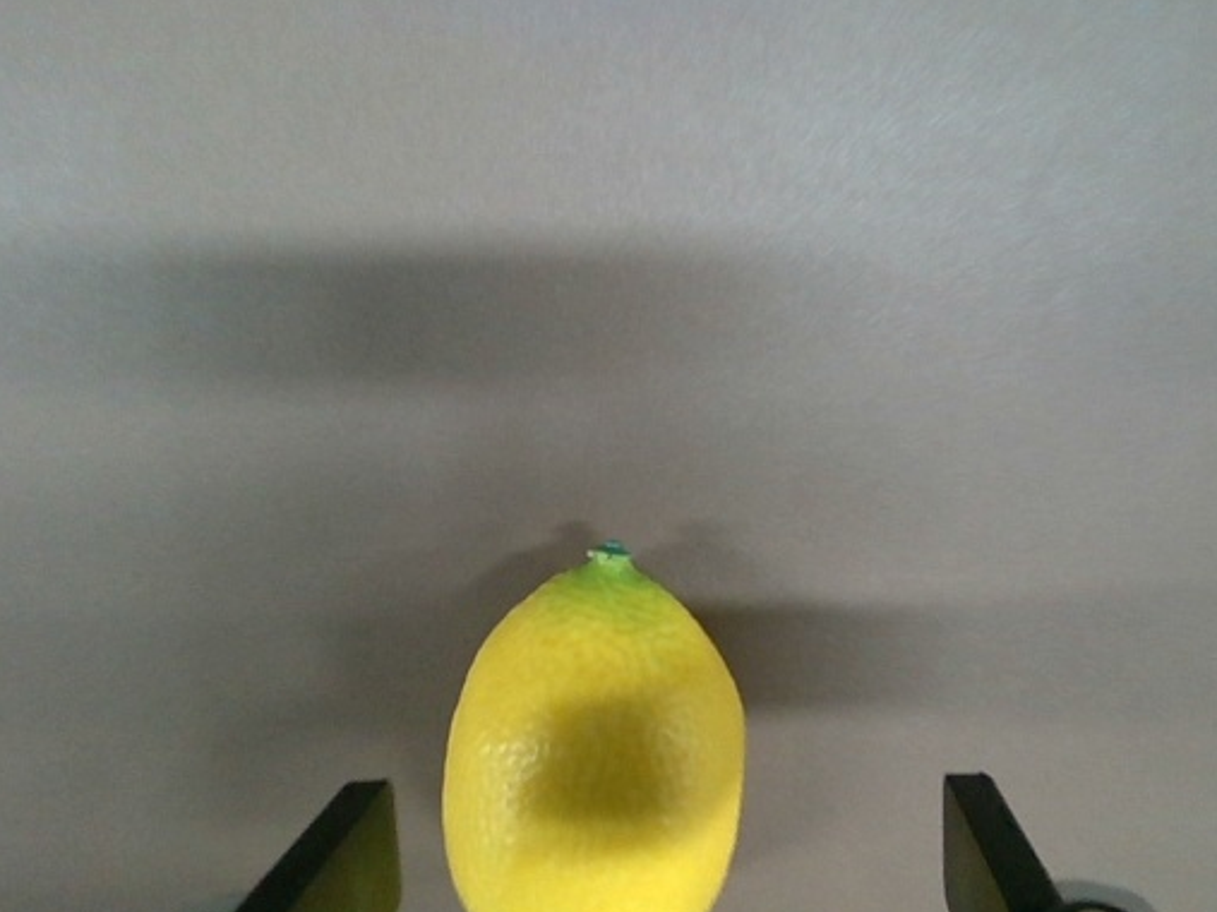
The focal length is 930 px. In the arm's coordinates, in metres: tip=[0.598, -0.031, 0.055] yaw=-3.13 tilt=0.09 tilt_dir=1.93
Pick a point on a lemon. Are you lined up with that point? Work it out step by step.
Lemon: at (596, 728)
Where the gripper would land: (672, 788)
Error right in the picture ~ -0.012 m
Error up in the picture ~ 0.013 m
Picture right, in the arm's axes = (cos(yaw), sin(yaw)) = (cos(-3.13), sin(-3.13)) = (-1.000, -0.012)
Picture up, in the arm's axes = (-sin(yaw), cos(yaw)) = (0.012, -1.000)
Move = error right * picture right + error up * picture up = -0.012 * (-1.000, -0.012) + 0.013 * (0.012, -1.000) = (0.012, -0.013) m
Goal = tip + move = (0.598, -0.031) + (0.012, -0.013) = (0.610, -0.044) m
Distance to move = sqrt(0.012**2 + (-0.013)**2) = 0.018 m
Lined up (within 0.02 m)? 0.018 < 0.02, so yes
